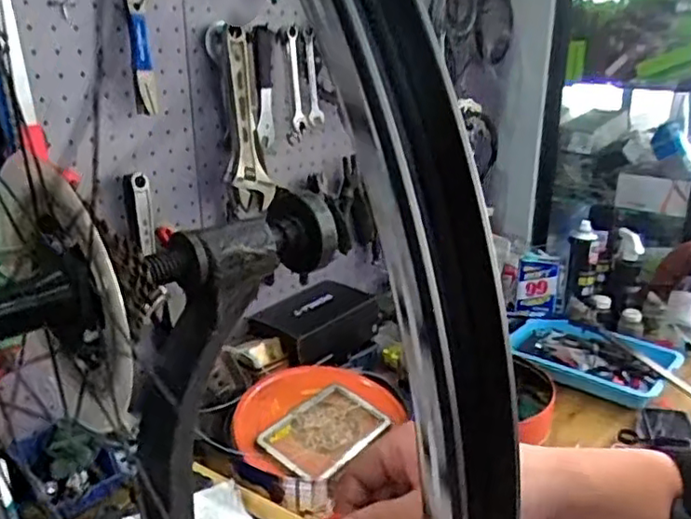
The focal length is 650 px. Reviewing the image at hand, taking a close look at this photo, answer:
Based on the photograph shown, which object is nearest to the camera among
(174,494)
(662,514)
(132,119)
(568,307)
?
(662,514)

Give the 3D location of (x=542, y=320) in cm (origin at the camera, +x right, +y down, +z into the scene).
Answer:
(41.2, 12.9, 132.9)

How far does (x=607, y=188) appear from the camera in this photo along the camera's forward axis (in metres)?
1.688

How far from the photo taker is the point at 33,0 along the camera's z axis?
0.847 meters

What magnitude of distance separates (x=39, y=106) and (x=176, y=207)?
0.260 m

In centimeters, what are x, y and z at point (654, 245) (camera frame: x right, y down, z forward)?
(76.9, -3.5, 157.2)

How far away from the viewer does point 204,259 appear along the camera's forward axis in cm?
40.4

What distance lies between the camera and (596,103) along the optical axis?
1700 millimetres

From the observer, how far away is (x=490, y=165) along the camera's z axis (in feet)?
5.773

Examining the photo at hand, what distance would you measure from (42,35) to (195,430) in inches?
26.21

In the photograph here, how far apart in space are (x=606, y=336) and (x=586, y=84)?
2.084 feet

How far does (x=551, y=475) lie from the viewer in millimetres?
325

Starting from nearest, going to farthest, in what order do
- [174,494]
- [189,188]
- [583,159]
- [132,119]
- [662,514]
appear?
[662,514], [174,494], [132,119], [189,188], [583,159]

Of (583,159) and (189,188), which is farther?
(583,159)

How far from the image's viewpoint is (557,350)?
1.326 meters

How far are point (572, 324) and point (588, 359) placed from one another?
0.080 metres

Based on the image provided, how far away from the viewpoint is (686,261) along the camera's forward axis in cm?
142.5

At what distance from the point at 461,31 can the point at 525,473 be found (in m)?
1.228

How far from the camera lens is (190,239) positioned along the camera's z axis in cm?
40.2

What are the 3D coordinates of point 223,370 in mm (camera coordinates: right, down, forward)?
(-81, 75, 437)

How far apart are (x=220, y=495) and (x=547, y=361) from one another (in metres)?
0.725

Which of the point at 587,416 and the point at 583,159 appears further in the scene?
the point at 583,159

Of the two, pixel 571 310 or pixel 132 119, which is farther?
pixel 571 310
